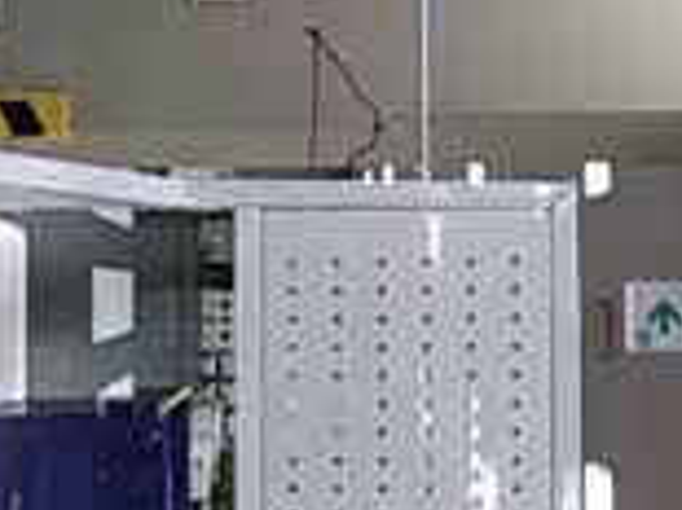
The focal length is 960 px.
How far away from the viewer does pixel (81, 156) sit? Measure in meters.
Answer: 2.45 meters
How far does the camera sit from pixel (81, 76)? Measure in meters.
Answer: 2.22 meters
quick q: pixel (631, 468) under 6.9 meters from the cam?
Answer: yes
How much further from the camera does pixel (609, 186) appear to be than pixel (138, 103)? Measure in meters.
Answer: 1.05 meters
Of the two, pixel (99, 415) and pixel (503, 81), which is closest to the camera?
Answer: pixel (99, 415)
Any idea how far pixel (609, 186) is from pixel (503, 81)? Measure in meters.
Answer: 1.16 meters
